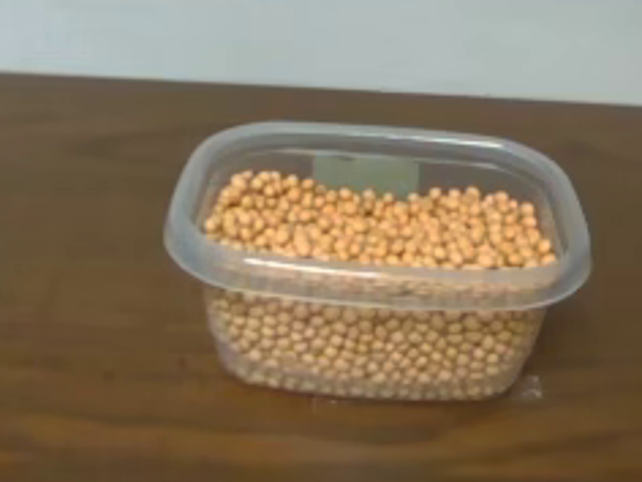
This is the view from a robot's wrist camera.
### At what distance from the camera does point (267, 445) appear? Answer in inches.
12.9 in.

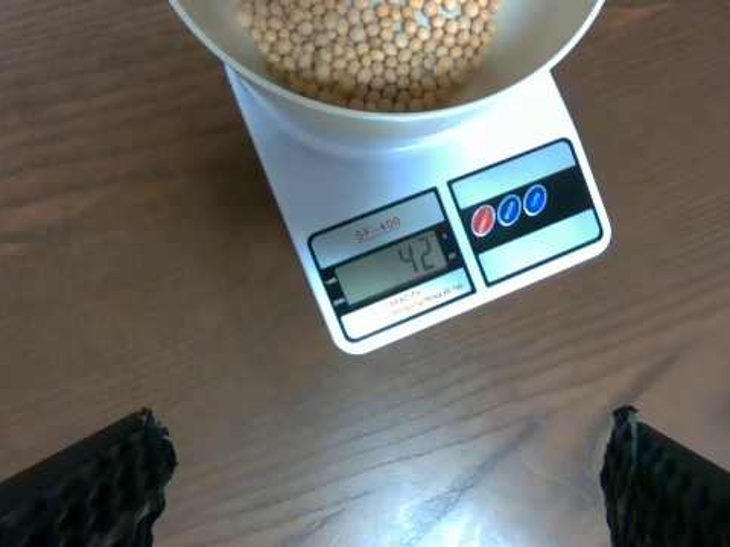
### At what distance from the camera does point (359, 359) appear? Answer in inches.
10.1 in.

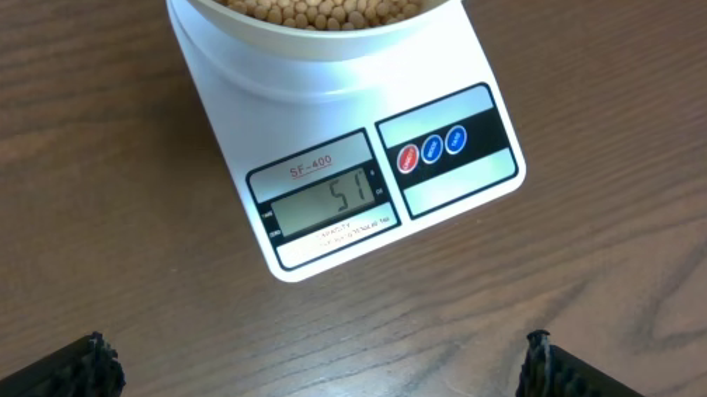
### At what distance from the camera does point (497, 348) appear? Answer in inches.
10.4 in.

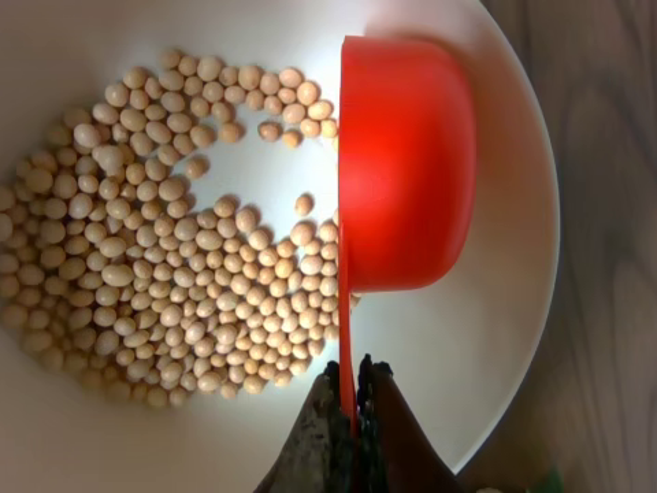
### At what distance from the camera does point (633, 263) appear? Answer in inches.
10.8 in.

